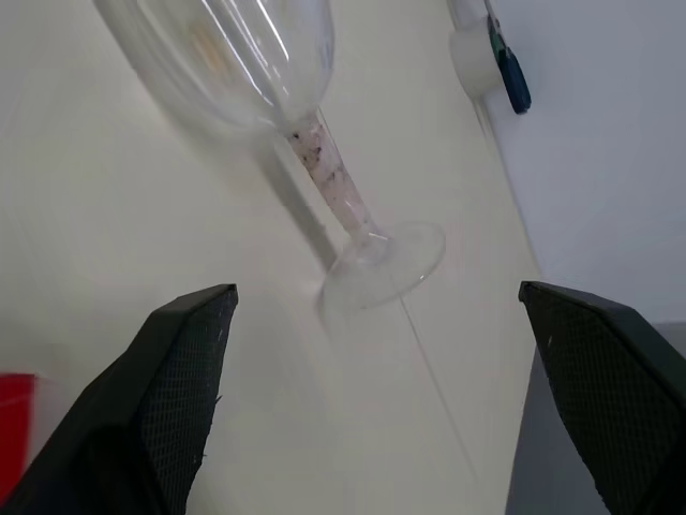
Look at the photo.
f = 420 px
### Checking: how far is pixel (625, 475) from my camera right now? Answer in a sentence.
I'd say 0.068m.

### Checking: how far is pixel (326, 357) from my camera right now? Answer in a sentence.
I'd say 0.227m.

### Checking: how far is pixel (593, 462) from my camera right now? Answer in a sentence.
I'd say 0.075m.

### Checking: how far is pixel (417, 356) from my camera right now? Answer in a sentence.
I'd say 0.321m.

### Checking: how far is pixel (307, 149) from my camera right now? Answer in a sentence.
I'd say 0.193m.

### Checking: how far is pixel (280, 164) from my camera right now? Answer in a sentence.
I'd say 0.227m.

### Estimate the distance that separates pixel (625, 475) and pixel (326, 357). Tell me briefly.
Approximately 0.168m.

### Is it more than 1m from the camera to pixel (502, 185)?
No.

